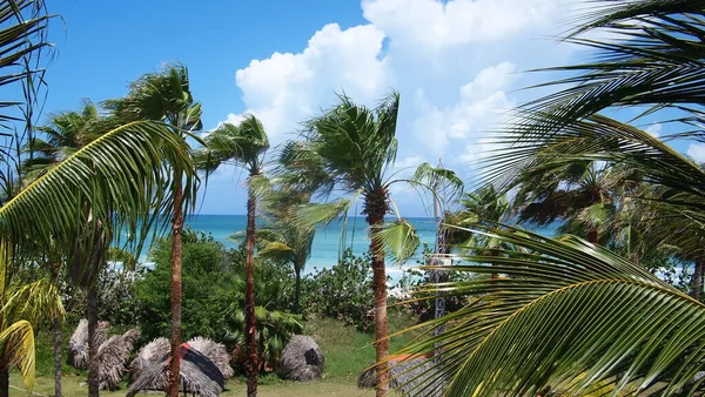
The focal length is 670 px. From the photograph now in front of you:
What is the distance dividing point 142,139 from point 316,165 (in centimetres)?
724

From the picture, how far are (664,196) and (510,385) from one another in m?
2.31

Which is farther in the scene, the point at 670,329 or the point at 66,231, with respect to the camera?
the point at 66,231

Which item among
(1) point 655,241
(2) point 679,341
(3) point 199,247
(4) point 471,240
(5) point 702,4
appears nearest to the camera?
(2) point 679,341

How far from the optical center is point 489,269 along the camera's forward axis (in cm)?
251

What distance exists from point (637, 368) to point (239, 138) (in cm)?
1205

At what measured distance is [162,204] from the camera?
12.6ft

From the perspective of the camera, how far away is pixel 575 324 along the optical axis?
7.43 feet

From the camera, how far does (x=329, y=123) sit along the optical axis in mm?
10414

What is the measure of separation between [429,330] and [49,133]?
11.9 meters

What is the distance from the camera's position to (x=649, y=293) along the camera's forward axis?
236 centimetres

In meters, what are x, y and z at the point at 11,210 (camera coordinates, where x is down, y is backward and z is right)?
(0.06, -3.31, -1.70)

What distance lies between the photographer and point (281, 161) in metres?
12.9

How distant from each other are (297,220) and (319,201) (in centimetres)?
45

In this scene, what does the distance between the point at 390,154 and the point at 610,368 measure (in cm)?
862

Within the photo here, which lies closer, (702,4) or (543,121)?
(702,4)

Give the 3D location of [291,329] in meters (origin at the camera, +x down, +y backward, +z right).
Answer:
(3.94, -20.06, -1.82)

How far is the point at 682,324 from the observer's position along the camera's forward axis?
224cm

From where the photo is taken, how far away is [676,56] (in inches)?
109

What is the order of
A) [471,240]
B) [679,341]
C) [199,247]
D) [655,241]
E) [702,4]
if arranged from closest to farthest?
[679,341] < [702,4] < [655,241] < [471,240] < [199,247]

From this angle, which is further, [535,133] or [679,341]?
[535,133]

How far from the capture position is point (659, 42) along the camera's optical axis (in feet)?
9.50

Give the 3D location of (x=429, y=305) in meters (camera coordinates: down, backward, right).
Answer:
(3.71, -23.00, 2.66)
